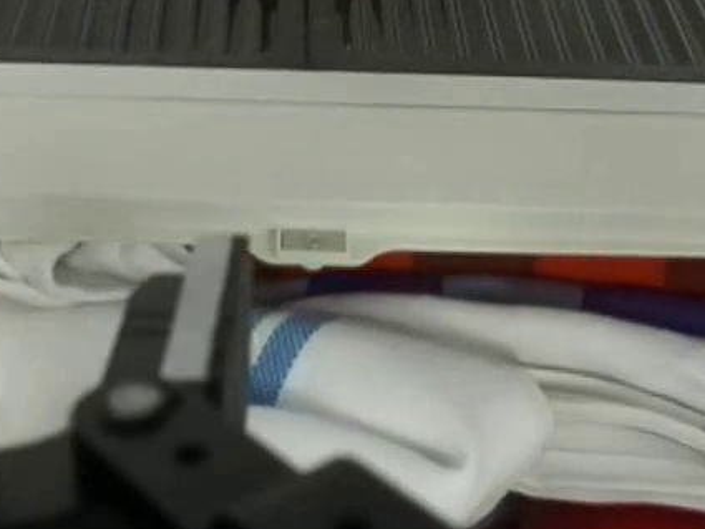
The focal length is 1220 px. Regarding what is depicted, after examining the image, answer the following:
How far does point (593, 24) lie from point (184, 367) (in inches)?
12.70

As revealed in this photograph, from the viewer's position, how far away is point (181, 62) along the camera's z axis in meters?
0.388

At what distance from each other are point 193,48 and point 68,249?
8.5 centimetres

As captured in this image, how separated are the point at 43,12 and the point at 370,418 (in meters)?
0.181

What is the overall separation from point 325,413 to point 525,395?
0.056 metres

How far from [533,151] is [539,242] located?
3.1 centimetres

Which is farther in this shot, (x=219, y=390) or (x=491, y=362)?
(x=491, y=362)

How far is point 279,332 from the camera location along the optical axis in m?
0.342

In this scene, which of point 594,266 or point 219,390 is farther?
point 594,266

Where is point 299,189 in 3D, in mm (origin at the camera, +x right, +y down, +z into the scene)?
(-16, -22, 353)

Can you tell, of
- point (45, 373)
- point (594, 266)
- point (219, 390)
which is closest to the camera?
point (219, 390)

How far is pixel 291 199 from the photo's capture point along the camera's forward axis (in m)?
0.351

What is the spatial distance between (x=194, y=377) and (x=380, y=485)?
0.031 m

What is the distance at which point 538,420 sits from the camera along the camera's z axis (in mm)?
344

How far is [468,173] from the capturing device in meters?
0.364

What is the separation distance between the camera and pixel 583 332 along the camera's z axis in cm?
37.4

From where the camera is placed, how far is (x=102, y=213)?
349 millimetres

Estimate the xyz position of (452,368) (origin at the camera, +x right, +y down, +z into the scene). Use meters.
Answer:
(0.028, 0.029, 0.345)

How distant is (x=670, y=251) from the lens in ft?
1.187

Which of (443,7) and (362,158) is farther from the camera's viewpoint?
(443,7)

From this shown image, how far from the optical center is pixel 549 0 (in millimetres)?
426

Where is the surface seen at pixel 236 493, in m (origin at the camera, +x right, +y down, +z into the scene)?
(-0.010, 0.019, 0.104)

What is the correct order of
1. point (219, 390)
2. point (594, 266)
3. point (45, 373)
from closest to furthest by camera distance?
point (219, 390) → point (45, 373) → point (594, 266)
